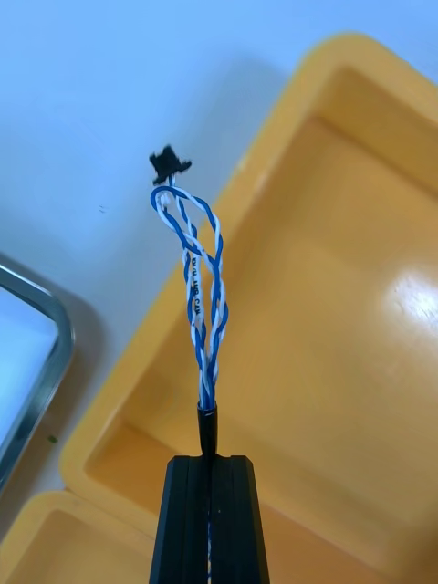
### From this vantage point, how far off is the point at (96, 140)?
25.3 cm.

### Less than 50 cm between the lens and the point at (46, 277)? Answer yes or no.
Yes.

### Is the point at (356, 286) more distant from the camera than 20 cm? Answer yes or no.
Yes.

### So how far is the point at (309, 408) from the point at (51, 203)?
24.7 cm.

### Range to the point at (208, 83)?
24.4 cm.

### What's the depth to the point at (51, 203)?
26.2 cm.

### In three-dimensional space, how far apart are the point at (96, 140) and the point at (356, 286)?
21.4 cm.

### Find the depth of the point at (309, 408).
27.7 cm.

